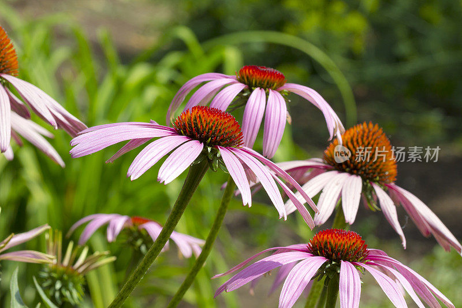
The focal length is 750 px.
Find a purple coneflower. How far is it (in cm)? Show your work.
Position in the image: (192, 149)
Endpoints: (81, 132), (315, 205)
Apparent span = sqrt((315 - 81)**2 + (205 - 132)**2) = 245 px
Actual span ~ 9.5 cm
Distance = focal length * actual span / apparent span = 750 * 9.5 / 245 = 29.1 cm
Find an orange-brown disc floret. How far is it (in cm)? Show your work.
Position in the image: (365, 154)
Endpoints: (334, 140), (397, 169)
Apparent span = sqrt((397 - 334)**2 + (169 - 140)**2) = 69 px
Actual span ~ 3.7 cm
Distance = focal length * actual span / apparent span = 750 * 3.7 / 69 = 40.2 cm
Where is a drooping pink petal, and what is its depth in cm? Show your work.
Position in the image: (261, 270)
Endpoints: (215, 293), (306, 252)
Apparent span = sqrt((306 - 215)**2 + (293 - 252)**2) = 100 px
Actual span ~ 3.8 cm
Distance = focal length * actual span / apparent span = 750 * 3.8 / 100 = 28.5 cm
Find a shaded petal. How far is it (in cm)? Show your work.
Position in the image: (274, 123)
Endpoints: (269, 158), (277, 92)
Apparent span = sqrt((277 - 269)**2 + (158 - 92)**2) = 66 px
Actual span ~ 3.0 cm
Distance = focal length * actual span / apparent span = 750 * 3.0 / 66 = 34.1 cm
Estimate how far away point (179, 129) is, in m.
0.310
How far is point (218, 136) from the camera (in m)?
0.302
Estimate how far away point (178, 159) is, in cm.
27.8
